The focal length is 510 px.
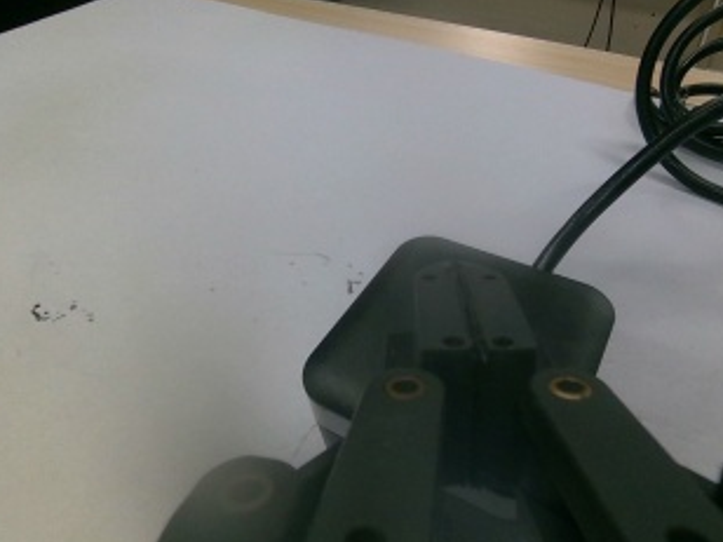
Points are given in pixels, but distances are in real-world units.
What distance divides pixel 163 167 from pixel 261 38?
0.599 ft

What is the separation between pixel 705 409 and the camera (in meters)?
0.153

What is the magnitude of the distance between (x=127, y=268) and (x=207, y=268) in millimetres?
37

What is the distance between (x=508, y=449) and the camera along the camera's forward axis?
0.077 meters

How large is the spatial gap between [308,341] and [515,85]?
22.5 cm

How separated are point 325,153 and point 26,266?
0.151 m

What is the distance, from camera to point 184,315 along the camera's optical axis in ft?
0.689

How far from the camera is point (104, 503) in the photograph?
0.521 ft

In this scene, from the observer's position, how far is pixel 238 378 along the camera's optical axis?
0.185 m

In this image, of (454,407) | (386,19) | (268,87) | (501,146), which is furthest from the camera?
(386,19)

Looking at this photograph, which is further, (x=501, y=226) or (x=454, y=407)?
(x=501, y=226)

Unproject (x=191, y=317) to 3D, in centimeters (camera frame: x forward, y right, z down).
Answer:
(20.9, -6.7, 1.9)

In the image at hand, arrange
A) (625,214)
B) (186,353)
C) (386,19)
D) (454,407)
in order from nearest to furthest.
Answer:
1. (454,407)
2. (186,353)
3. (625,214)
4. (386,19)

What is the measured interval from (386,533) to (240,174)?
0.251 meters

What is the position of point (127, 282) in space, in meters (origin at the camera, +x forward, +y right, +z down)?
(0.228, -0.100, 0.005)

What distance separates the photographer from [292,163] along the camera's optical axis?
28.2 centimetres

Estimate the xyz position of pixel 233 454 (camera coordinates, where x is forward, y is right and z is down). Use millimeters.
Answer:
(165, -40, 58)

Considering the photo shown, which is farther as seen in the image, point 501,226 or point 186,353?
point 501,226

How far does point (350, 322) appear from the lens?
0.400 ft

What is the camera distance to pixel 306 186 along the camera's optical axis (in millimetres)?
264

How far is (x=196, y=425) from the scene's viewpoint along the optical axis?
0.174m

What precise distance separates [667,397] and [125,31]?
48.9cm

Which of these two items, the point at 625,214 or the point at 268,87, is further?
the point at 268,87
